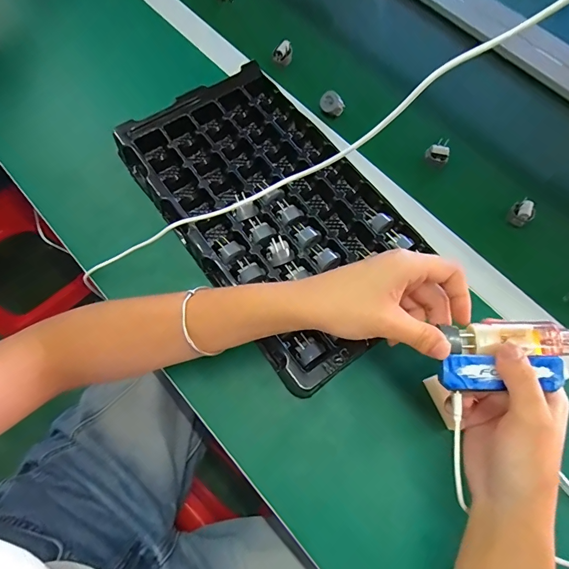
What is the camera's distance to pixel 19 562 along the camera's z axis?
0.843 feet

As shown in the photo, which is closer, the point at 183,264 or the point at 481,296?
the point at 481,296

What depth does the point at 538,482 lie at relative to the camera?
9.46 inches

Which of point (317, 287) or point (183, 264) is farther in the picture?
point (183, 264)

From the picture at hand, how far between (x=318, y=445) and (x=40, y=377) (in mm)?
246

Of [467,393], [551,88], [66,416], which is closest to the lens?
[467,393]

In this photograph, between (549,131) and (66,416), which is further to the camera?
(549,131)

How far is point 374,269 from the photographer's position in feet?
0.92

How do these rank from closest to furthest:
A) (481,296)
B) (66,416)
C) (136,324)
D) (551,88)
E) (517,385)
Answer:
1. (517,385)
2. (136,324)
3. (481,296)
4. (66,416)
5. (551,88)

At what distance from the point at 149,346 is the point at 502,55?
0.71m

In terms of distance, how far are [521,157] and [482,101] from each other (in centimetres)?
12.2

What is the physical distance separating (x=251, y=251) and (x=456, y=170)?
521mm

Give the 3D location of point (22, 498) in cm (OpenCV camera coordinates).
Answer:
(-29.7, 24.3, 42.5)

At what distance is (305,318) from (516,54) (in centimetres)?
64.6

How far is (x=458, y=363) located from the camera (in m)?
0.27

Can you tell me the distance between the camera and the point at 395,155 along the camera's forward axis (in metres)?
0.72

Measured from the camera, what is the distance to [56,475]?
1.445 feet

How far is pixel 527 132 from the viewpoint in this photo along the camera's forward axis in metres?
0.66

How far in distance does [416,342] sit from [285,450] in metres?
0.17

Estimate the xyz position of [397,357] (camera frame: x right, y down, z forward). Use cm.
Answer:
(11.2, 7.2, 37.2)

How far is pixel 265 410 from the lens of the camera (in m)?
0.35

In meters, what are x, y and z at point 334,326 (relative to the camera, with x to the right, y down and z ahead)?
(0.038, 0.032, 0.283)

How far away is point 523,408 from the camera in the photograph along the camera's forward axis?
0.813ft
